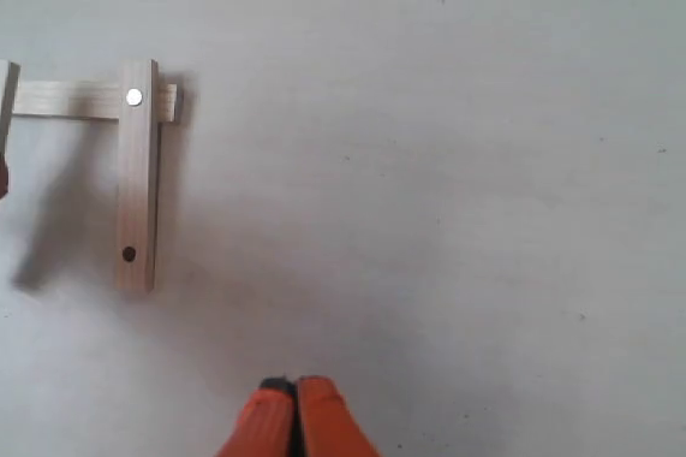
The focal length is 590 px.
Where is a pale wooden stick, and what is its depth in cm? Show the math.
Location: (139, 129)
Opposite edges: (134, 293), (140, 60)
Size in pixels = sqrt((140 - 134)**2 + (293 - 60)**2) = 233 px
True size ~ 10.9 cm
Depth = focal length * true size / size in pixels = 590 * 10.9 / 233 = 27.6 cm
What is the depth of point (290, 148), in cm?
27.0
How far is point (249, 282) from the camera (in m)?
0.271
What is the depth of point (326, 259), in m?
0.261
